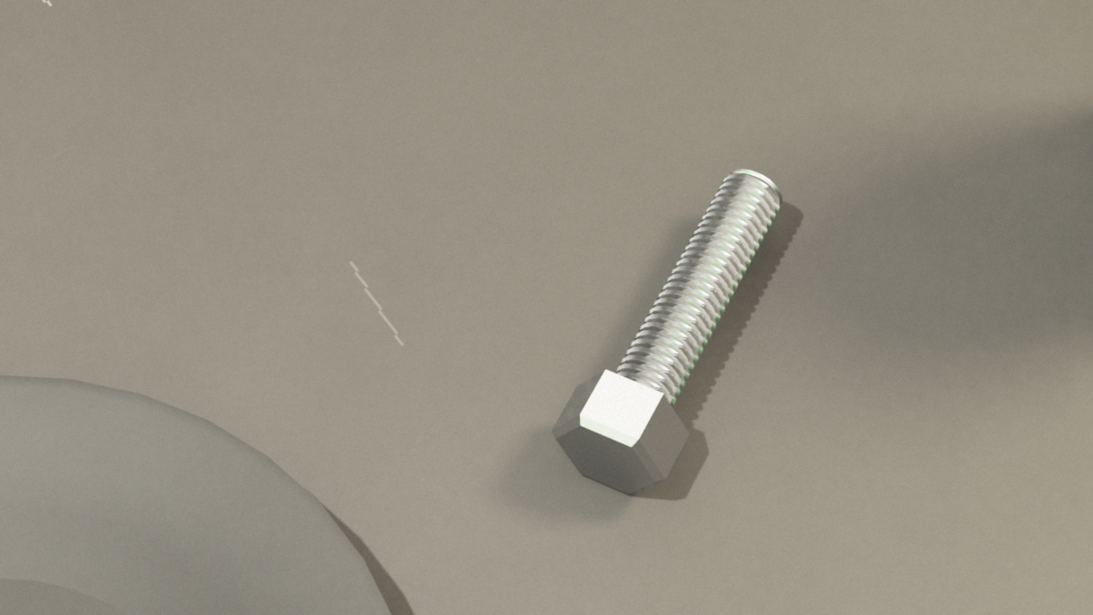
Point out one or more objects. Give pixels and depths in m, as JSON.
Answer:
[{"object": "bolt", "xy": [638, 400], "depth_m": 0.485}]

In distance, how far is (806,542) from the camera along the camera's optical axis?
0.49 m

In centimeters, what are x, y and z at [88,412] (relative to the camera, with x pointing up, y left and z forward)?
(-2.4, 10.4, 48.9)

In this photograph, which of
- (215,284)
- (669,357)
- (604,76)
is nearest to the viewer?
(669,357)

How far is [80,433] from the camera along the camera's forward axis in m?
0.49

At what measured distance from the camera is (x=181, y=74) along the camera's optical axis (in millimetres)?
571

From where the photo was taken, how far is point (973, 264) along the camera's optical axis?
53.6 centimetres

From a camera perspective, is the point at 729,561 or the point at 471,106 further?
the point at 471,106

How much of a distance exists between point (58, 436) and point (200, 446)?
0.109ft

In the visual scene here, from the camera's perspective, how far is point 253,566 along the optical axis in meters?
0.47

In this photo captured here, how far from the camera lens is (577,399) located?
1.621 feet

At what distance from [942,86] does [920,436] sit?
10.8 centimetres

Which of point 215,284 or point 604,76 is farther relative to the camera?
point 604,76

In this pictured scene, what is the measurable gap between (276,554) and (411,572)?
0.110ft

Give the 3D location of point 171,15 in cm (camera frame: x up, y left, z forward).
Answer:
(7.9, 10.1, 58.3)

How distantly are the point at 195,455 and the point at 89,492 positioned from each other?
0.03 metres

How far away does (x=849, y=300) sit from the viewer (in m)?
0.53

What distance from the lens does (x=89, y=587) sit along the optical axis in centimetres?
48.2
